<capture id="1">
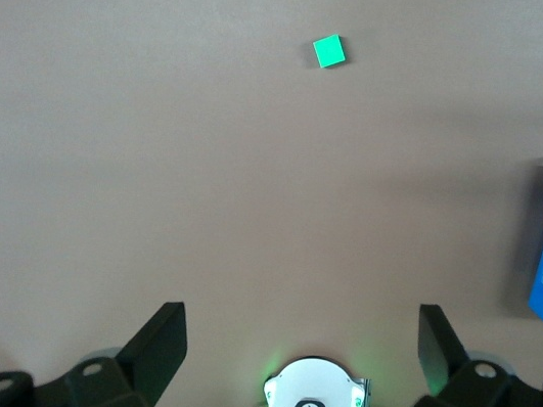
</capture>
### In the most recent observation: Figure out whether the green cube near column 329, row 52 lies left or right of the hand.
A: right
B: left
A

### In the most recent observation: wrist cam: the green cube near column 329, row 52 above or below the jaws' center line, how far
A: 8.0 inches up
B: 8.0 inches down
A

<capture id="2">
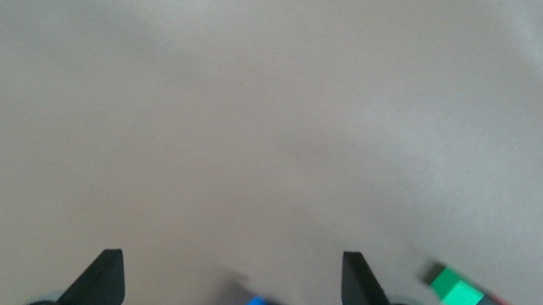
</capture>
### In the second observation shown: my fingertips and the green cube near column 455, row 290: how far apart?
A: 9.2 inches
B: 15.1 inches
B

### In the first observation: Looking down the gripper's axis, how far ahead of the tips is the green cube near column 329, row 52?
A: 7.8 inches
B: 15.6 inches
B

